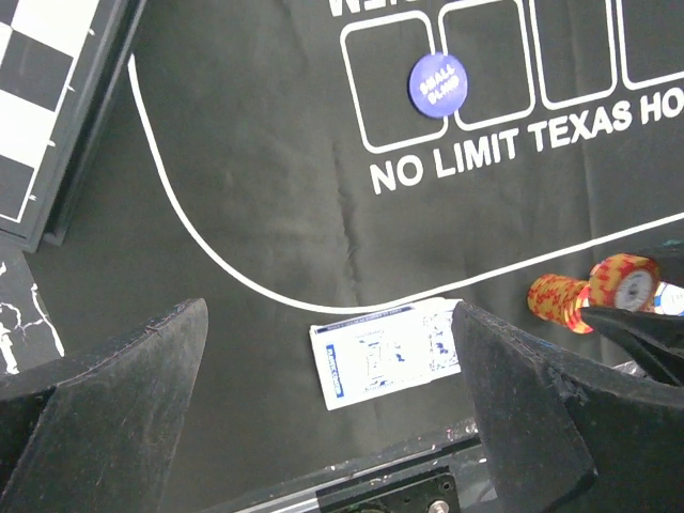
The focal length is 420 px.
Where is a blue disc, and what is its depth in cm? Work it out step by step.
Pixel: (438, 80)
Edges: (438, 52), (438, 118)
Apparent span = 118 - 52 = 66 px
True span ~ 4.9 cm
Distance from the camera = focal length * true span / apparent span = 420 * 4.9 / 66 = 31.2 cm
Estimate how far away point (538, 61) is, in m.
0.338
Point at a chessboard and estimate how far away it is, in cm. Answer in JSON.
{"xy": [58, 43], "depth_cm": 24.5}
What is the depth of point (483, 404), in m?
0.122
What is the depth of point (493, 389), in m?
0.114
